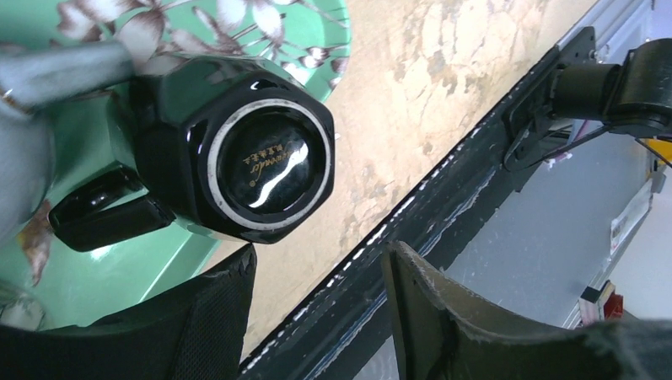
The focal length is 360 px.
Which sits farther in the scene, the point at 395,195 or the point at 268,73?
the point at 395,195

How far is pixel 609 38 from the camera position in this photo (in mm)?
500

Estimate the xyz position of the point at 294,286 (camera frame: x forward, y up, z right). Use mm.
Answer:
(296, -79, -34)

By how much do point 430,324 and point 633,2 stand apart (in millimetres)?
677

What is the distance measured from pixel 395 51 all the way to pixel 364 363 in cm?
29.5

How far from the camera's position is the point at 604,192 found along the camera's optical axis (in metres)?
0.64

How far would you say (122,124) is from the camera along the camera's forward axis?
14.7 centimetres

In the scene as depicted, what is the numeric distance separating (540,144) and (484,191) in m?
0.11

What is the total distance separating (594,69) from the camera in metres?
0.39

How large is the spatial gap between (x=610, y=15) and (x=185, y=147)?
61.4cm

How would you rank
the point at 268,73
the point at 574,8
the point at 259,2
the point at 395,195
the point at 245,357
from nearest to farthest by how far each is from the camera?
the point at 268,73 → the point at 259,2 → the point at 245,357 → the point at 395,195 → the point at 574,8

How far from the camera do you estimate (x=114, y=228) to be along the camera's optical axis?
0.16 m

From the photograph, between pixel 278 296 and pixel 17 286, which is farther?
pixel 278 296

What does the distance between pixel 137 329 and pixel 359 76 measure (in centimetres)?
24.8

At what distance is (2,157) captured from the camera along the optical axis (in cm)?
11.1

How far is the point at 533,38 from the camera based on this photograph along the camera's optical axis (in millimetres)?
401

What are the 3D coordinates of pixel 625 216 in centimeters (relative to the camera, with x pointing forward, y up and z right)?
(73.0, -5.6, 60.2)

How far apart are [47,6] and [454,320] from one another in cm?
21.2

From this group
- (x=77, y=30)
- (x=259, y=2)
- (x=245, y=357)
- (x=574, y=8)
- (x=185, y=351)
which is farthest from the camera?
(x=574, y=8)

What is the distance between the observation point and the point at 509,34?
37.5 cm

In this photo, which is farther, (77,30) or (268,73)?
(77,30)

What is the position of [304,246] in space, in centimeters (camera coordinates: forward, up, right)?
(29.2, -4.5, -2.5)

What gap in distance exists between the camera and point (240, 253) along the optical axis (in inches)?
5.07
